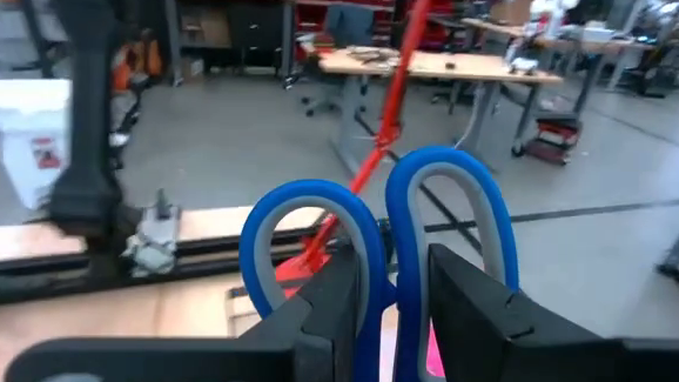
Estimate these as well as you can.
Input: Report the depth value at the point at [439, 111].
(1) 8.35 metres
(2) 1.84 metres
(3) 3.92 metres
(4) 0.86 metres
Output: (3)
Input: Could you check which is nearer to the camera, the point at [543, 81] or the point at [673, 305]?
(1) the point at [543, 81]
(2) the point at [673, 305]
Output: (2)
Input: Not the pixel distance, the real one: how far is the point at [161, 381] from the point at [543, 81]?
(1) 4.08 metres
(2) 2.86 metres
Output: (2)
Input: Which lies at a shorter distance from the camera: the point at [161, 381] or the point at [463, 34]?
(1) the point at [161, 381]
(2) the point at [463, 34]
Output: (1)
